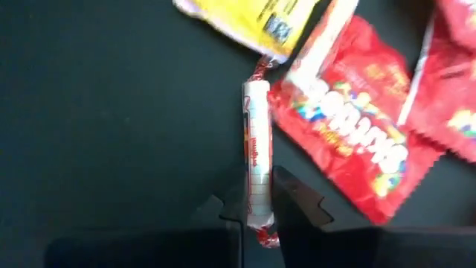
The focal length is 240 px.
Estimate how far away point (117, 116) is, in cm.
11.2
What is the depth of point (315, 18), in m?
0.121
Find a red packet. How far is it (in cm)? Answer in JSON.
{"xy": [336, 107], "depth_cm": 11.1}
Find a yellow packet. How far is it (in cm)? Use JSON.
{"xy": [263, 23], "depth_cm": 11.3}
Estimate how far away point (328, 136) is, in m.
0.110
